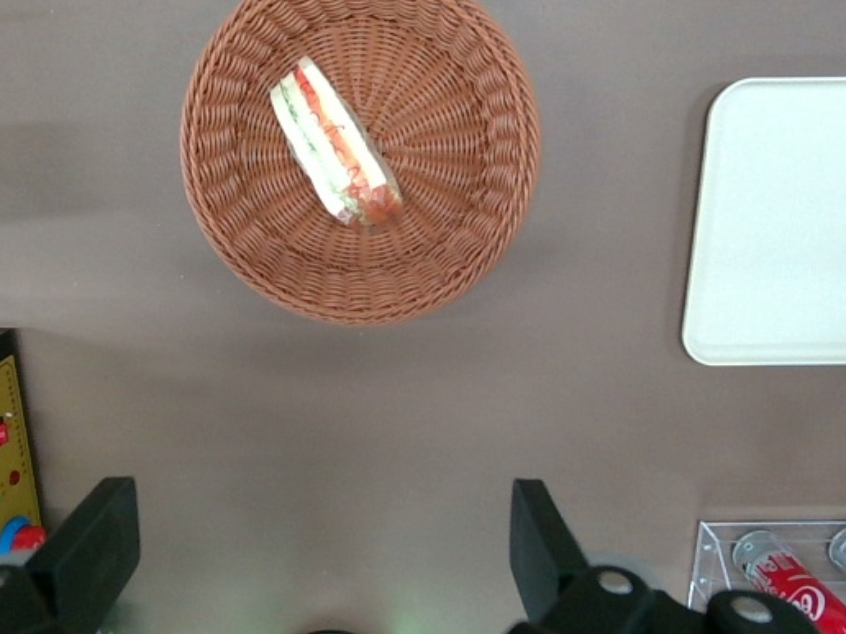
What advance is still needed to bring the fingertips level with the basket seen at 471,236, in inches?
roughly 15.8 inches
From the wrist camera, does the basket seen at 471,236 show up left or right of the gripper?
right
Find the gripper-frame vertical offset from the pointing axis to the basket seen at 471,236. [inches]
up: 1.1 inches
